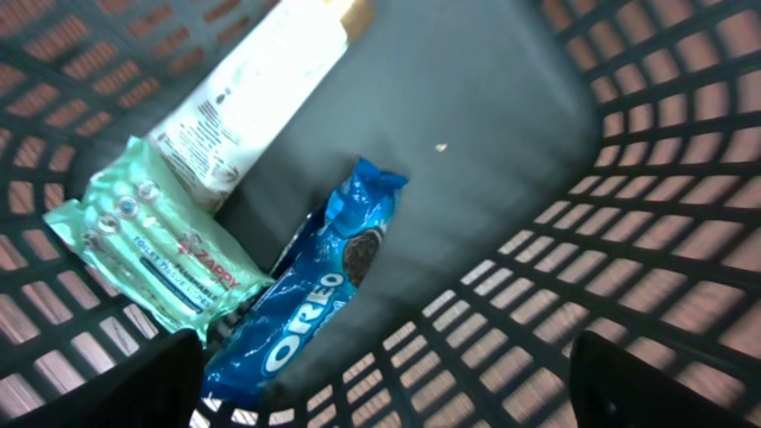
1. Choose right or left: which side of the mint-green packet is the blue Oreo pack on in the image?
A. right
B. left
A. right
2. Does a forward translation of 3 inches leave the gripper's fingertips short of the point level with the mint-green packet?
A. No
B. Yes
B. Yes
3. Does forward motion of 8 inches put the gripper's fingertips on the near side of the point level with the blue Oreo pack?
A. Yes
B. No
B. No
